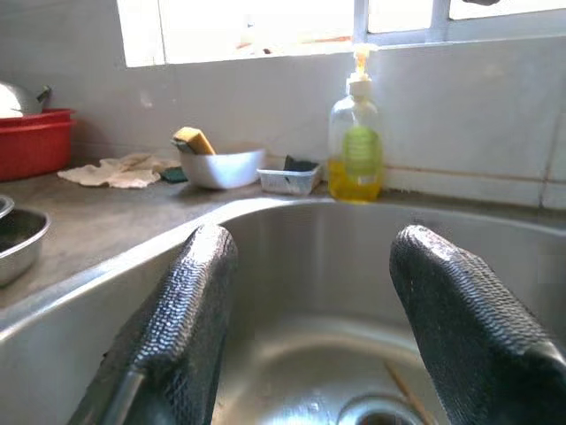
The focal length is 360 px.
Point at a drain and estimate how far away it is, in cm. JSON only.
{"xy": [370, 409], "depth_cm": 39.5}
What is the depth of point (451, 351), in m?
0.070
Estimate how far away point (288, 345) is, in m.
0.461
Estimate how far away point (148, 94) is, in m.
0.673
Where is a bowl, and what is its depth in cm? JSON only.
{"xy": [226, 170], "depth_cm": 48.6}
